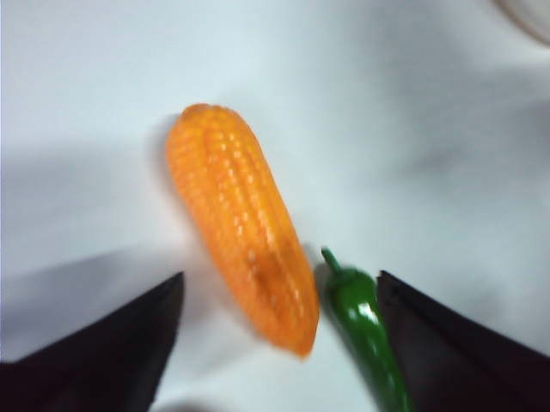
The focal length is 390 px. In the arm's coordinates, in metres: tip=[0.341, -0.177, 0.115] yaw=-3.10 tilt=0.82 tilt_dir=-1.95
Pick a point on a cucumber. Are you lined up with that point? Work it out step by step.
Cucumber: pixel (364, 330)
Spot straight below the gripper: (213, 313)
Offset right in the image ≈ 0.075 m
Offset up in the image ≈ -0.009 m
Image right, in the arm's axes = (cos(yaw), sin(yaw)) = (cos(-3.10), sin(-3.10)) = (-0.999, -0.042)
Image up, in the arm's axes = (-sin(yaw), cos(yaw)) = (0.042, -0.999)
Move = offset right × image right + offset up × image up = 0.075 × (-0.999, -0.042) + (-0.009) × (0.042, -0.999) = (-0.075, 0.006) m
Goal = tip + move = (0.341, -0.177) + (-0.075, 0.006) = (0.266, -0.171) m
Length of the move = √((-0.075)² + 0.006²) = 0.075 m
Lined up (within 0.02 m)? 0.075 ≥ 0.02, so no
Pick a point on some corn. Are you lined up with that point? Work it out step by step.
Corn: pixel (240, 257)
Spot straight below the gripper: (213, 313)
Offset right in the image ≈ 0.003 m
Offset up in the image ≈ 0.022 m
Image right, in the arm's axes = (cos(yaw), sin(yaw)) = (cos(-3.10), sin(-3.10)) = (-0.999, -0.042)
Image up, in the arm's axes = (-sin(yaw), cos(yaw)) = (0.042, -0.999)
Move = offset right × image right + offset up × image up = 0.003 × (-0.999, -0.042) + 0.022 × (0.042, -0.999) = (-0.002, -0.022) m
Goal = tip + move = (0.341, -0.177) + (-0.002, -0.022) = (0.339, -0.199) m
Length of the move = √((-0.002)² + (-0.022)²) = 0.022 m
Lined up (within 0.02 m)? 0.022 ≥ 0.02, so no
